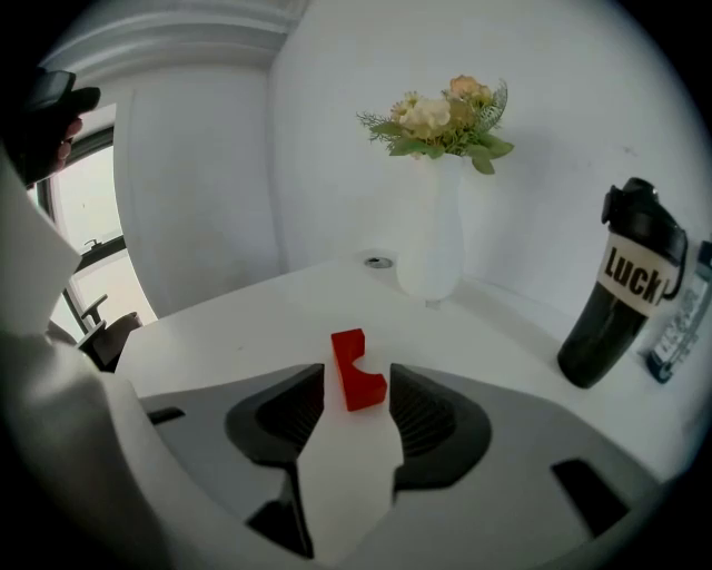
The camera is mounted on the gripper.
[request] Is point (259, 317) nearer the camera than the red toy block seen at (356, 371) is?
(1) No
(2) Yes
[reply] 1
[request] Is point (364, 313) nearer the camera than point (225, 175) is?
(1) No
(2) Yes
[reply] 2
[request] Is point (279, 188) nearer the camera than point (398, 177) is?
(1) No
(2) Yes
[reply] 1
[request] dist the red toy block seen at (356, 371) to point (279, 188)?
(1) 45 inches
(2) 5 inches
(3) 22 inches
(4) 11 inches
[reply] 1
